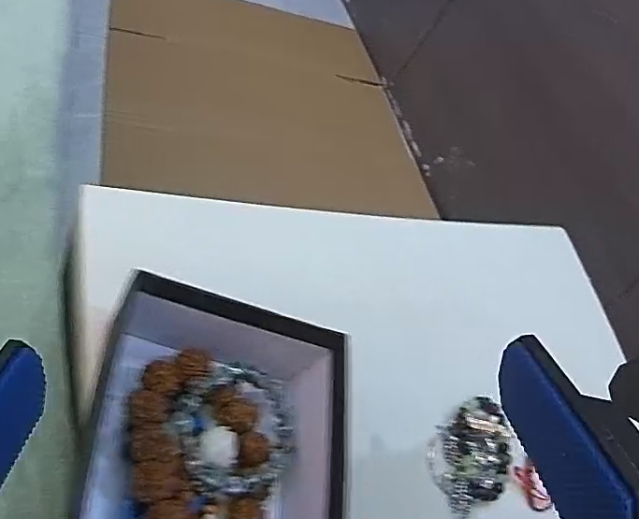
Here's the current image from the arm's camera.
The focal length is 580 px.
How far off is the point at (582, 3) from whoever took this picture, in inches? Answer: 35.2
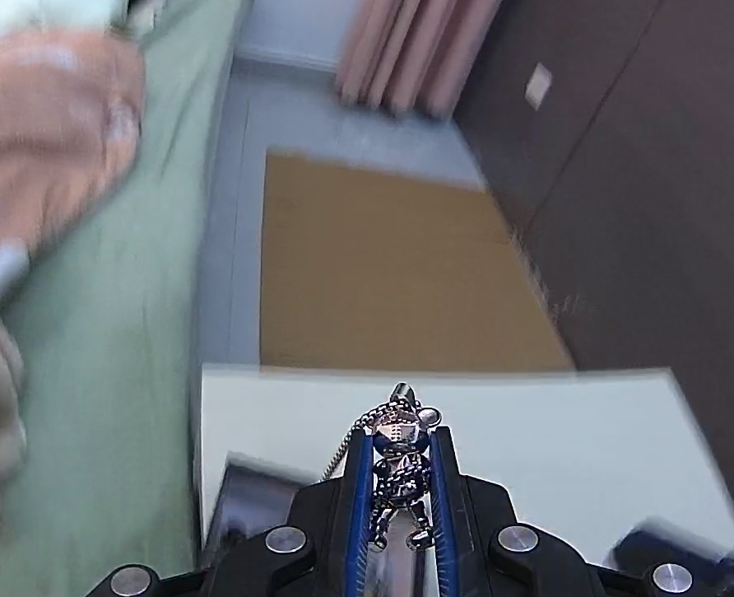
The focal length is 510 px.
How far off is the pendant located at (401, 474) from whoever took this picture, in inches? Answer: 4.7
